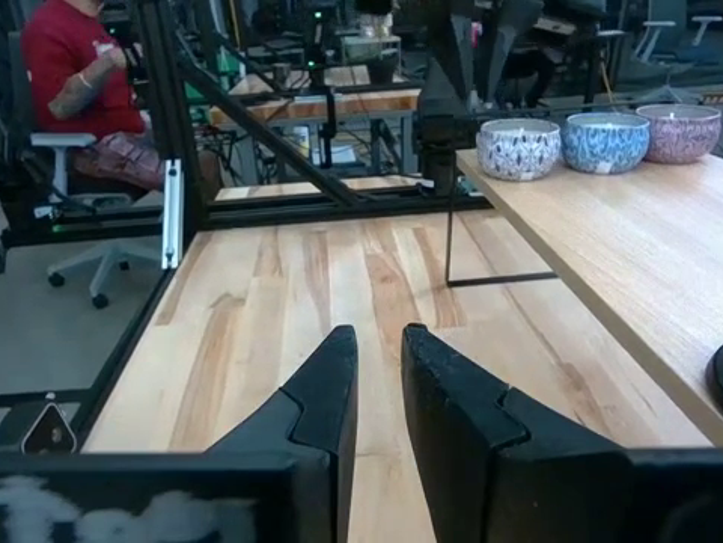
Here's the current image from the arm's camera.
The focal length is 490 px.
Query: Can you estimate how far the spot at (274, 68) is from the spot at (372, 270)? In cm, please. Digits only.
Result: 157.9
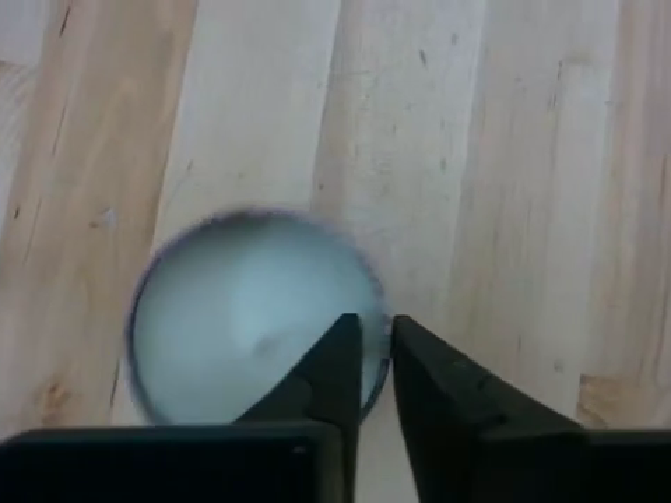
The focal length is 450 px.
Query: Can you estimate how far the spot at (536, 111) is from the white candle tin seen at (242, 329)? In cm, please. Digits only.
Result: 11.1
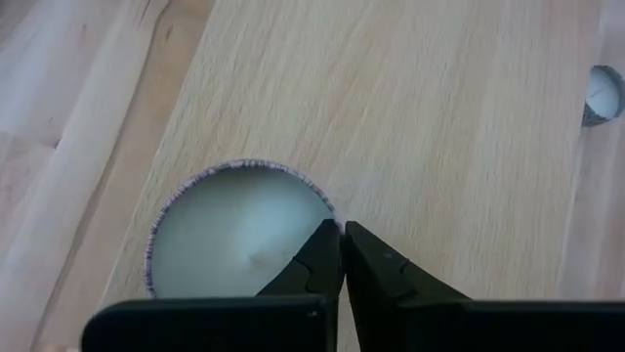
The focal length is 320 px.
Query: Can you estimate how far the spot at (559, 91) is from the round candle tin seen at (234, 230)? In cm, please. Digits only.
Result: 17.7
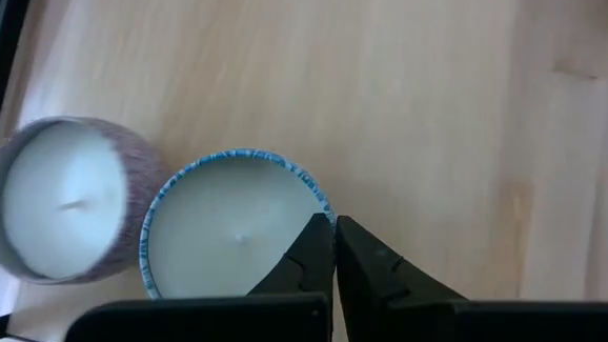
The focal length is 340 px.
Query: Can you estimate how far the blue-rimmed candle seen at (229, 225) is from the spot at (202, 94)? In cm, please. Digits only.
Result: 21.5
